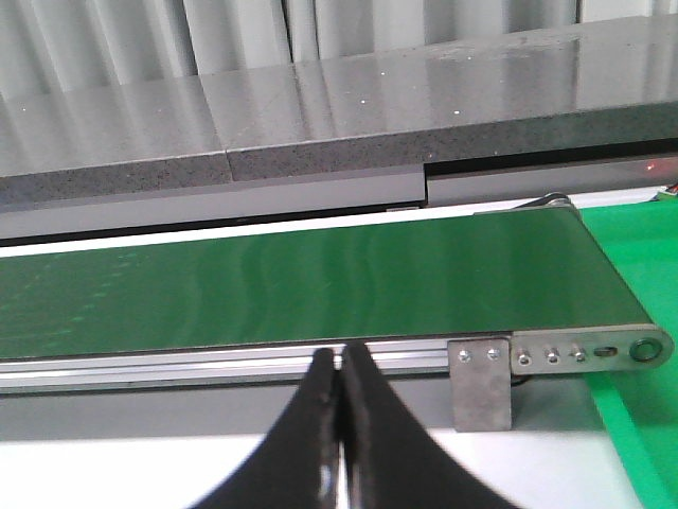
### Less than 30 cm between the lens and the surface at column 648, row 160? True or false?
False.

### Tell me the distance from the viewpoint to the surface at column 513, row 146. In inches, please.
22.1 in.

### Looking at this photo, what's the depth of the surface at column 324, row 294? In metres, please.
0.351 m.

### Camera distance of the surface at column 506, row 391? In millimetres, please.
304 mm.

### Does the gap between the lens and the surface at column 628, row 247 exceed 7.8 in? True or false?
True.

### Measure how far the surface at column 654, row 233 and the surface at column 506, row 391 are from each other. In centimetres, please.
26.7 cm.

